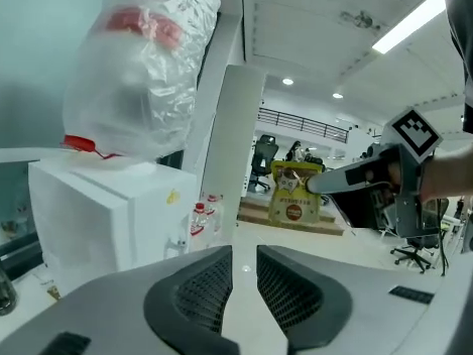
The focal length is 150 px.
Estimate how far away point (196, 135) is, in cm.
155.9
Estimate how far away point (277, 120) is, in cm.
589.6
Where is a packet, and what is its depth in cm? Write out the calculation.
Location: (294, 196)
Endpoints: (293, 224), (297, 161)
Size in the image = √((297 − 293)² + (224 − 161)²) = 63 px
Physical size ≈ 9.5 cm
Depth = focal length × physical size ÷ size in the image = 150 × 9.5 ÷ 63 = 22.6 cm
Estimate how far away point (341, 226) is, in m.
2.692
